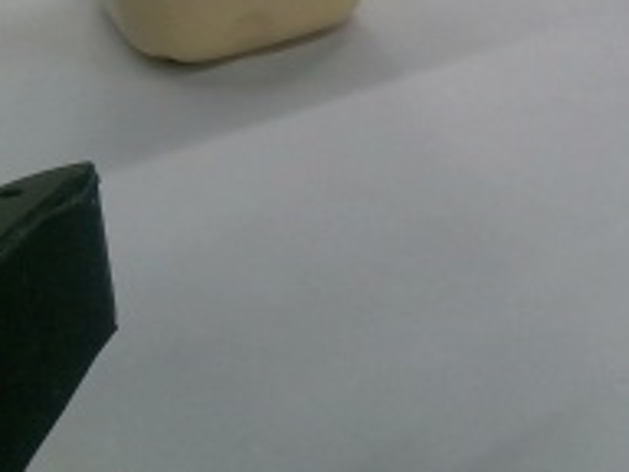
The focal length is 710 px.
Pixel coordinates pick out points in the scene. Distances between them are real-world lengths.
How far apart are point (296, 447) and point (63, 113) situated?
128mm

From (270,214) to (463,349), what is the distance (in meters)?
0.061

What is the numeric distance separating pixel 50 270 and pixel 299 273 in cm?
9.4

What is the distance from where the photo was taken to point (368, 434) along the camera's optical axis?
0.146 m

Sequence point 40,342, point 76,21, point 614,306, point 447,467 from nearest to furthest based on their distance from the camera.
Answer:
1. point 40,342
2. point 447,467
3. point 614,306
4. point 76,21

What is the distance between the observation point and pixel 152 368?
0.158 m

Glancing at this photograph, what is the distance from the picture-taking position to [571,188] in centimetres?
19.0

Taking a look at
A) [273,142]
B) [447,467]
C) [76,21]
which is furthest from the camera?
[76,21]

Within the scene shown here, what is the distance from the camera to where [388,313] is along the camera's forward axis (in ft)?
0.541

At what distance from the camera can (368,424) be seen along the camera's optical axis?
0.147 meters

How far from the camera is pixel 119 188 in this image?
194 mm

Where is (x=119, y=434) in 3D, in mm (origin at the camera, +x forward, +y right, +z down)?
(148, -38, 39)

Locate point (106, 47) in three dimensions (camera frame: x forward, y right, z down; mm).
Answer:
(239, -69, -63)

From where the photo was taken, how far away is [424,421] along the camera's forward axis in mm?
147

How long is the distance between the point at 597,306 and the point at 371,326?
54 mm

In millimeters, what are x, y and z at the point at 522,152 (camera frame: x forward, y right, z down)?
(201, 61, -24)

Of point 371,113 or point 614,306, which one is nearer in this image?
point 614,306

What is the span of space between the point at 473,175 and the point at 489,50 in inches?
2.51

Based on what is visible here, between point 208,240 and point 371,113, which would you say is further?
point 371,113

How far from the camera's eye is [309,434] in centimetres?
14.6

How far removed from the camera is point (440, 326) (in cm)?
16.2

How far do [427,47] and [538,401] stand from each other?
0.440ft

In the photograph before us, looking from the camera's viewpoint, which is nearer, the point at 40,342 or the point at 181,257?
the point at 40,342
